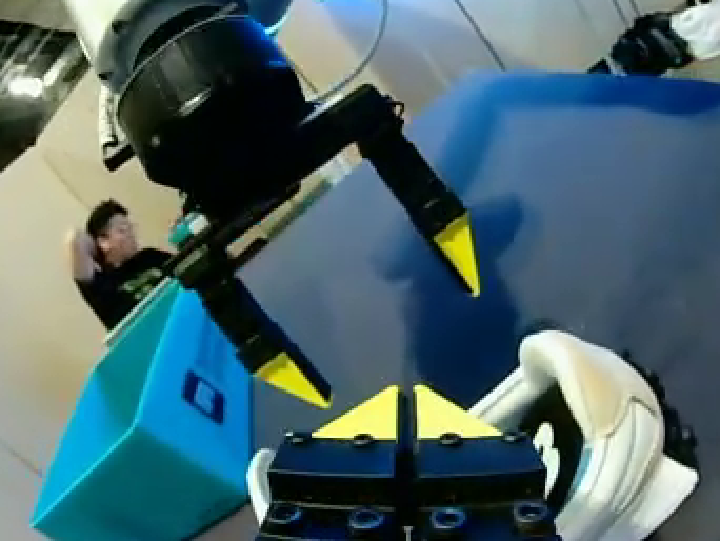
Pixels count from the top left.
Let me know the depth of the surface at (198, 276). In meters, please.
Close to 0.206 meters.
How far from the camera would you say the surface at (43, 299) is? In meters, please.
2.032 meters or so.
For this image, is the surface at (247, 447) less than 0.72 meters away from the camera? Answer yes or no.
Yes
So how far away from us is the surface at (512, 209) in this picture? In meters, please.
0.454 meters.
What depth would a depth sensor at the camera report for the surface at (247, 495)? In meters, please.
Looks like 0.402 meters.
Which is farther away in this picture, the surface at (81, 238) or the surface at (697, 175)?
It's the surface at (81, 238).
